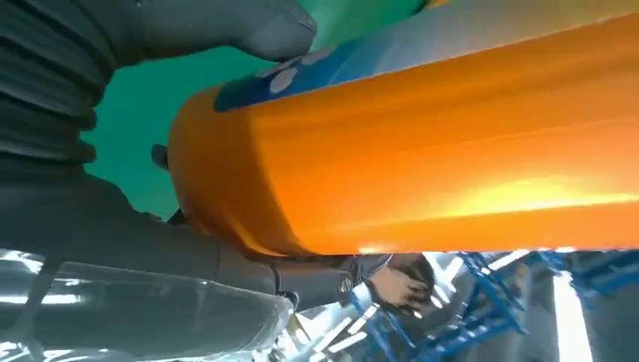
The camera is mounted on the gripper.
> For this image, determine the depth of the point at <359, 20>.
Close to 30.0cm.
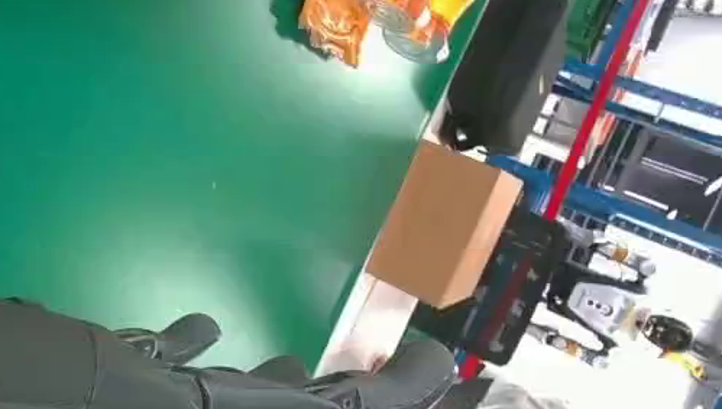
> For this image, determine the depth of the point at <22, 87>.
Close to 26.8cm.
